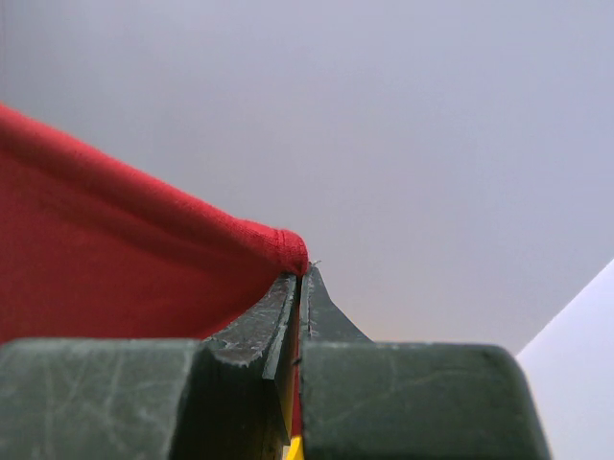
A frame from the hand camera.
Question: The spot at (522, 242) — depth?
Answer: roughly 599 mm

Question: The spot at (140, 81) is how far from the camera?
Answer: roughly 723 mm

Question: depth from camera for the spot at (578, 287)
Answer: roughly 597 mm

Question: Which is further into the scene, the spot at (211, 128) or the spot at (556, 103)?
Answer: the spot at (211, 128)

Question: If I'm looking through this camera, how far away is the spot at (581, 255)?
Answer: roughly 578 mm

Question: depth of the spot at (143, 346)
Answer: roughly 34 mm

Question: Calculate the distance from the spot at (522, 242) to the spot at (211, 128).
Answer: roughly 577 mm

